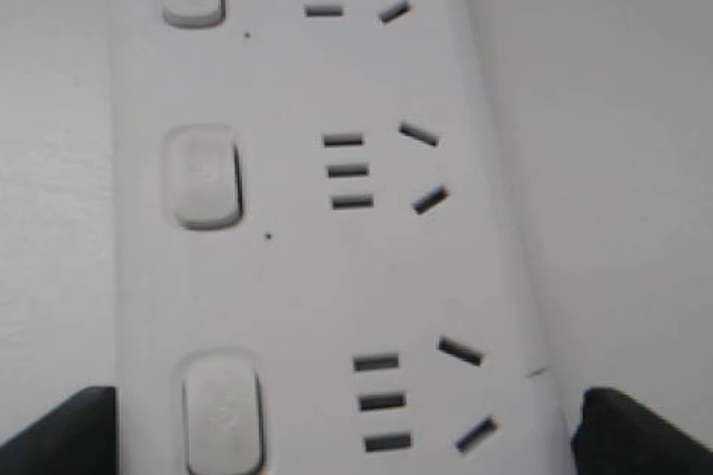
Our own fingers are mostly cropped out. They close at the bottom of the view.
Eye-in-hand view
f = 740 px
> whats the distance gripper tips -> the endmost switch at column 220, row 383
1.0 in from the fingertips.
